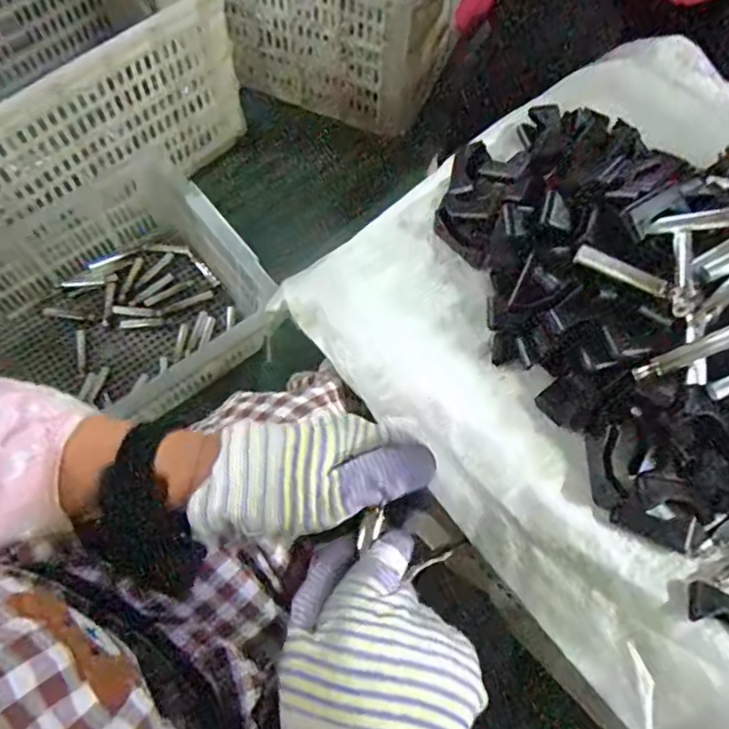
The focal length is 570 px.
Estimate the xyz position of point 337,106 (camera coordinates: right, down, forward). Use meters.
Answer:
(-0.053, -0.512, 1.158)

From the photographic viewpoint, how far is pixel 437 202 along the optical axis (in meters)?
0.544

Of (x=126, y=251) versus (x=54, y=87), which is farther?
(x=126, y=251)

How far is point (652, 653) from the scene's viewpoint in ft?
1.296

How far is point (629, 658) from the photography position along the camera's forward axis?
1.302 ft

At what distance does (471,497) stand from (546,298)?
17.1 centimetres

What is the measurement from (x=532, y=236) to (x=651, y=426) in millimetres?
180

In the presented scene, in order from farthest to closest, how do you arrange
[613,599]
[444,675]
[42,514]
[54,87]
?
[54,87]
[613,599]
[42,514]
[444,675]

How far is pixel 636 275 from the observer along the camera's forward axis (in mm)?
434

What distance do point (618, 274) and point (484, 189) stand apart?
0.153 meters

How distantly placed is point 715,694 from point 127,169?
39.53 inches

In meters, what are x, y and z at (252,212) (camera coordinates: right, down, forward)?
(-0.227, -0.307, 1.179)

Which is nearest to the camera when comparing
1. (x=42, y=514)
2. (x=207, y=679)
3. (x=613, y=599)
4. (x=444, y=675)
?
(x=444, y=675)

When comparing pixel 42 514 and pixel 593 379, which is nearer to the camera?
pixel 42 514

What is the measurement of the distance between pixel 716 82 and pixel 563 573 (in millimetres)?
552

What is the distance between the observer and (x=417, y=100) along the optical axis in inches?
45.46

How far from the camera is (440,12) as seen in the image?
105.0 cm

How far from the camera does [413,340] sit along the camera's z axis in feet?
1.588

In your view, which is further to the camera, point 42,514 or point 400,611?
point 42,514

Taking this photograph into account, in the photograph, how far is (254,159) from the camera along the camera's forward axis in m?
1.137

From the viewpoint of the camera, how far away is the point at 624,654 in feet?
1.305

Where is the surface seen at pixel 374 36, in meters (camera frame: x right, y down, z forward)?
(0.018, -0.565, 1.010)

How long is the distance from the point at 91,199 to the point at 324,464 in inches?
32.33
